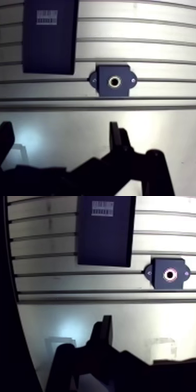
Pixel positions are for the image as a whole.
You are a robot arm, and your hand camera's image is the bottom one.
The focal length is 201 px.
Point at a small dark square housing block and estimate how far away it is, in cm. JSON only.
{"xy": [160, 283], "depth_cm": 48.5}
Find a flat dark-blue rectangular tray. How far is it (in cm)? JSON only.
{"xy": [104, 237], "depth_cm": 45.9}
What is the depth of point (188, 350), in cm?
57.9
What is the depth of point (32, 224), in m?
0.445
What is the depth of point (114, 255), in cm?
47.6
